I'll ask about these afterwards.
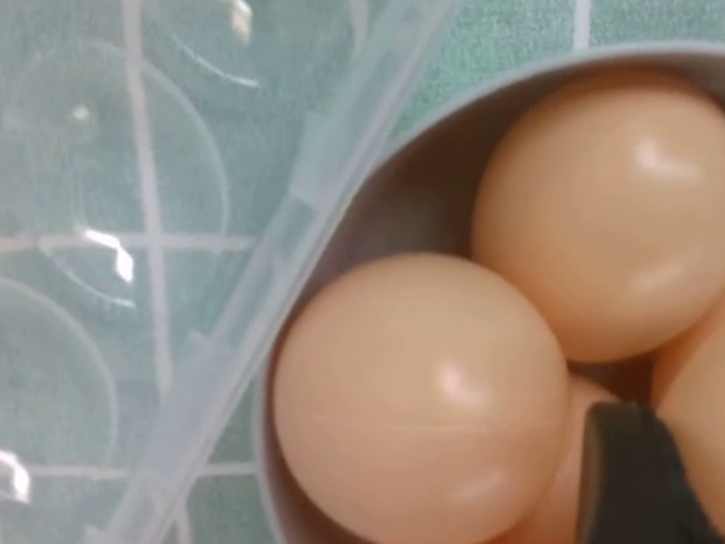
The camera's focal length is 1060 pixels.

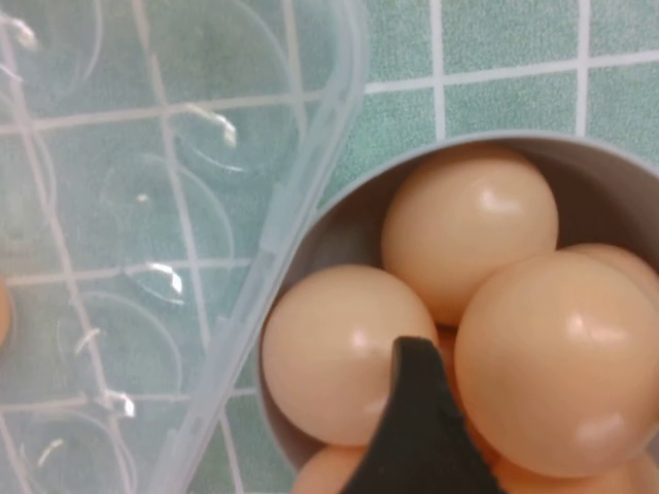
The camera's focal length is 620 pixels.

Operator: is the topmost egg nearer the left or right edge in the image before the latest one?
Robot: right
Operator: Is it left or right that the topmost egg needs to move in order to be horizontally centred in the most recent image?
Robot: left
